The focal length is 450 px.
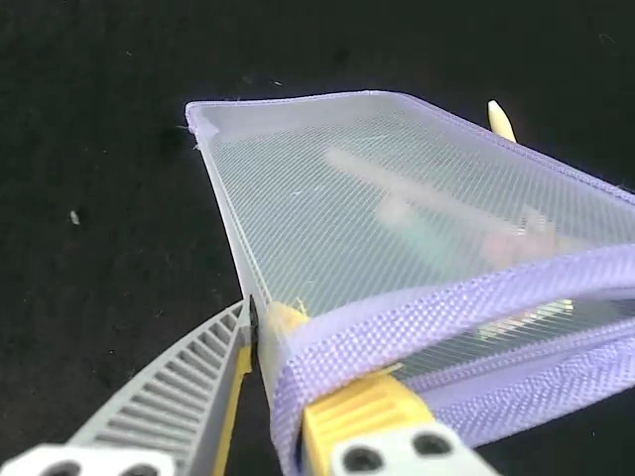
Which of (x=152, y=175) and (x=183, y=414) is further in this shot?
(x=152, y=175)

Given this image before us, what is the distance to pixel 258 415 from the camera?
0.27m

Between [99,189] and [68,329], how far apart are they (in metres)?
0.08

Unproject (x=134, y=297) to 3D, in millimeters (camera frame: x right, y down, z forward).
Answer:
(-99, 38, 262)

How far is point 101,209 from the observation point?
0.851ft

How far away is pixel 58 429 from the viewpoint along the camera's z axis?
0.26m

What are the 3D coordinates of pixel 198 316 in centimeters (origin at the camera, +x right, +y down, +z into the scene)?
(-6.3, 5.0, 26.7)

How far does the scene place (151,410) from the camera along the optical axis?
88 millimetres

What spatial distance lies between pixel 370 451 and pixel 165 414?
0.132 ft

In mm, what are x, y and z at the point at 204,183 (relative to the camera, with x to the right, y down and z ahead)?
(-60, -29, 267)

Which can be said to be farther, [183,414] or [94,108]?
[94,108]

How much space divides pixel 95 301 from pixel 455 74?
25.8cm

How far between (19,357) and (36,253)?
0.195ft

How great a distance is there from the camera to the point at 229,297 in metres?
0.27

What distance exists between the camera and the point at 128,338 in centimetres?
26.2

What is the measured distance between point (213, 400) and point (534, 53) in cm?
30.2

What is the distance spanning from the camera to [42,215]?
0.26m

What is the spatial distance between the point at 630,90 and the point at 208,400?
1.130 ft

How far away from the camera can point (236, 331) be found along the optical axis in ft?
0.39

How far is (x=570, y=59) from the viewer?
0.975 feet
